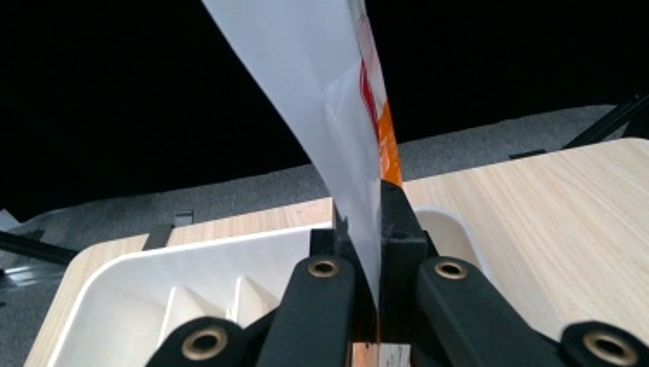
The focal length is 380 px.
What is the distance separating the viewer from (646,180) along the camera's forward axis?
0.34 metres

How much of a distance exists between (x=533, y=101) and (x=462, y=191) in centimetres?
75.0

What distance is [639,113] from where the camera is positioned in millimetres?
1055

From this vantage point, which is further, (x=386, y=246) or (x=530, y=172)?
(x=530, y=172)

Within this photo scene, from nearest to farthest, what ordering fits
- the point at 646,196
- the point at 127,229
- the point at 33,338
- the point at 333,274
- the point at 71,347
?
the point at 333,274, the point at 71,347, the point at 646,196, the point at 33,338, the point at 127,229

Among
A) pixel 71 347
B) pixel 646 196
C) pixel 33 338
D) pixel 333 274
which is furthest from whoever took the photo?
pixel 33 338

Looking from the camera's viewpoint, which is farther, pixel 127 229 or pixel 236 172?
pixel 127 229

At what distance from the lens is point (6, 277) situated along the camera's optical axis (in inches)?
47.56

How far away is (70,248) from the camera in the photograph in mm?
1255

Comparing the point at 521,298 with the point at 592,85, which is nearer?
the point at 521,298

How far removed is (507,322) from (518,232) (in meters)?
0.30

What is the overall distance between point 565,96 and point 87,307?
110.1 centimetres

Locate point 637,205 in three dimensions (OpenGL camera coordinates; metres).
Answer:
(0.274, -0.019, -0.325)

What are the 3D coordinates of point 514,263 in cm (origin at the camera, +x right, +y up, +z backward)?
(15.3, -6.5, -30.1)

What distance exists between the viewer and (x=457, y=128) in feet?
3.25

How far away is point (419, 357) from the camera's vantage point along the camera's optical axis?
7.3 centimetres

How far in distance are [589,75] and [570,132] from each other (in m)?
0.29

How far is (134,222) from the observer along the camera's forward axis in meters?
1.31

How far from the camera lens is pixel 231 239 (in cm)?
23.7

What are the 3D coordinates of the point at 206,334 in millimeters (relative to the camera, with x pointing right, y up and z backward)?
(-18, -23, -57)

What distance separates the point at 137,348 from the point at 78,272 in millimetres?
152

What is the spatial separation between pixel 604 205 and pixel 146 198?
54.48 inches

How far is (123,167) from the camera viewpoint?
1.05 m
